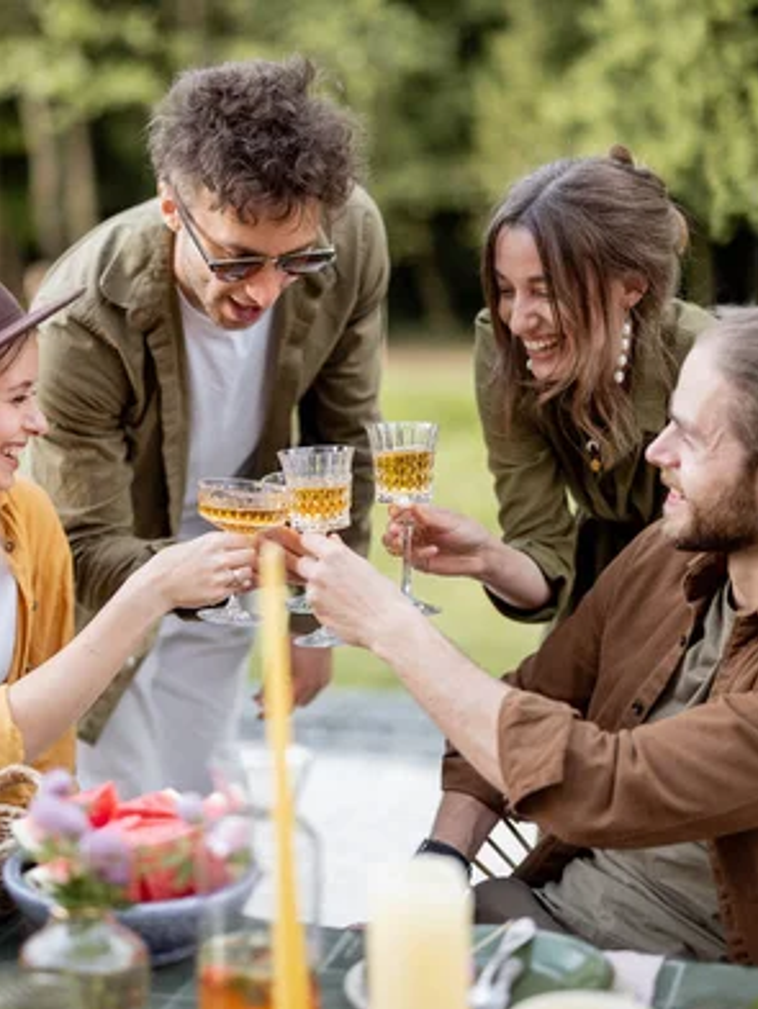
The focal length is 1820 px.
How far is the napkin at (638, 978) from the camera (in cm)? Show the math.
Edge pixels: (607, 958), (664, 959)
Real size ≈ 5.6 cm
Apparent size = √((664 - 607)² + (959 - 958)²) = 57 px
Depth = focal length · real size / apparent size = 1820 · 5.6 / 57 = 178.8 cm
